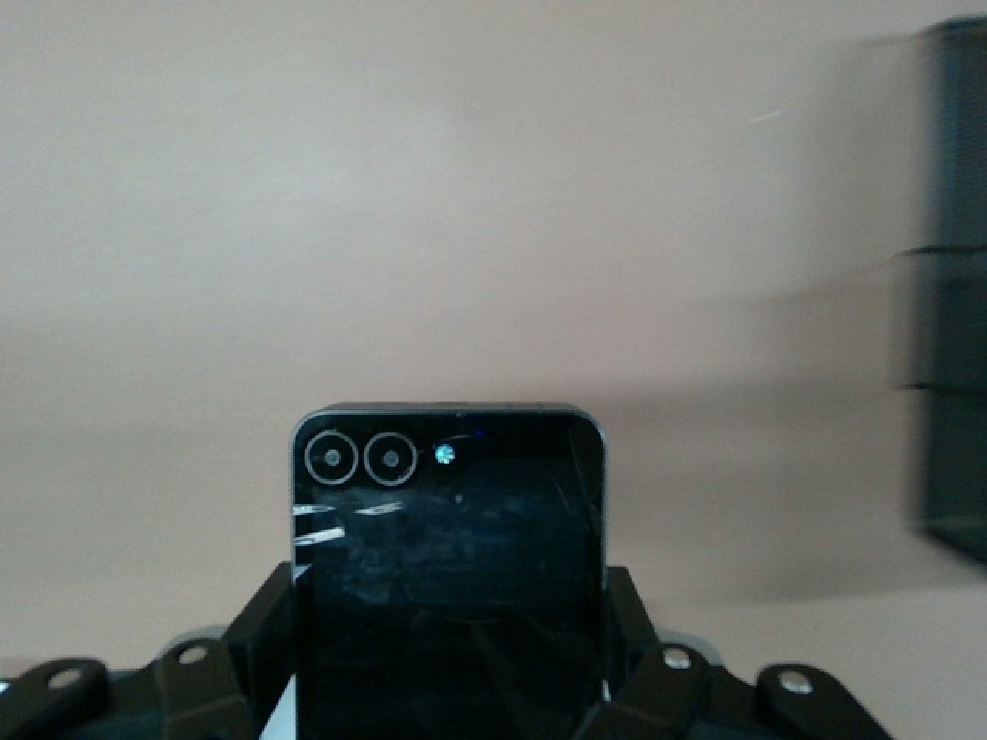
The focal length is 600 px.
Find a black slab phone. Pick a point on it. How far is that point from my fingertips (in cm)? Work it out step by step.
Where the fingertips would meet: pixel (458, 589), depth ≈ 16.4 cm
Black slab phone: pixel (451, 563), depth ≈ 14.4 cm
Forward = object depth − fingertip depth = 14.4 − 16.4 = -2.0 cm
Right of the fingertips ≈ 0.0 cm
Down from the fingertips ≈ -1.4 cm
Total distance = √(forward² + right² + down²) = √((-2.0)² + 0.0² + (-1.4)²) = 2.4 cm
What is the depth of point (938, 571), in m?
0.413
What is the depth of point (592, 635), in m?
0.143
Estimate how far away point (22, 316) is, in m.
0.365
